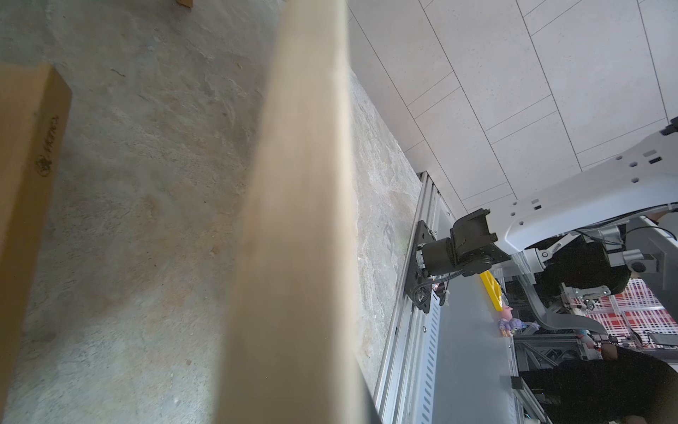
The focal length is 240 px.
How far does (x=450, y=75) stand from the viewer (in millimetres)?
549

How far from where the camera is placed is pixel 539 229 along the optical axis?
340mm

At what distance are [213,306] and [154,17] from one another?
278mm

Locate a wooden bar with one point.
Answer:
[29, 165]

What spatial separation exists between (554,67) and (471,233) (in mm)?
384

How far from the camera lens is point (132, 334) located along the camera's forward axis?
6.39 inches

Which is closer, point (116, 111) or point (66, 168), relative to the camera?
point (66, 168)

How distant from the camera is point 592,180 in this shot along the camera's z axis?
0.308 meters

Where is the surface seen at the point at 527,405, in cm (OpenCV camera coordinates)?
(51.7, 44.4, 61.5)

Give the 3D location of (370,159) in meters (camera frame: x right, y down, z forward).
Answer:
(0.083, -0.117, 0.474)

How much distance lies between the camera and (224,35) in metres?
0.300

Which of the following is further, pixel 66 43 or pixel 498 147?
pixel 498 147

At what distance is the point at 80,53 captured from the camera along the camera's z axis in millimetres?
190

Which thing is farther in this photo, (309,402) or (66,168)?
(66,168)

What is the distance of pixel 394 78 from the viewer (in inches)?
23.13

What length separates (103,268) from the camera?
16.2 cm

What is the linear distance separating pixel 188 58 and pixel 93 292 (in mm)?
231

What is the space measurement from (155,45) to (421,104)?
56.0 cm
